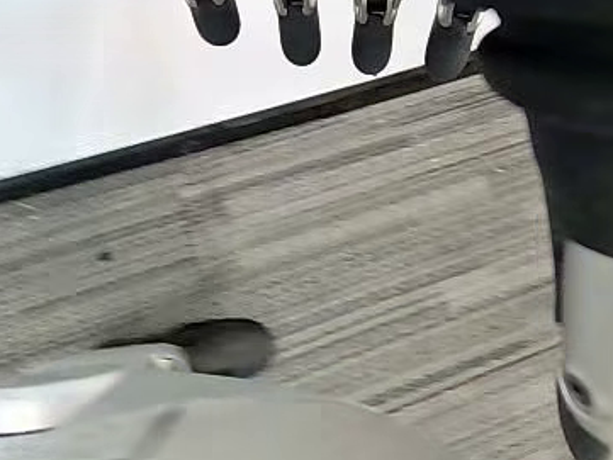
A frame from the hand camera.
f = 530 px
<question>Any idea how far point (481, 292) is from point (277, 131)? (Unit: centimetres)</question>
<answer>My estimate is 30.0 centimetres.</answer>
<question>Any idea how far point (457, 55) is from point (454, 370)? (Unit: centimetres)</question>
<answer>My estimate is 49.7 centimetres.</answer>
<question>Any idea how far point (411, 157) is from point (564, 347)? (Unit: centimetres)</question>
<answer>My estimate is 56.1 centimetres.</answer>
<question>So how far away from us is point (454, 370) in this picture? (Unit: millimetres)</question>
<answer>601 millimetres, roughly.</answer>
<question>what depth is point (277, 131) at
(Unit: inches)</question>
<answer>Looks like 23.9 inches.</answer>
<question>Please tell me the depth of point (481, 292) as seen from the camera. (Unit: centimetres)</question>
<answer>Maybe 61.3 centimetres.</answer>
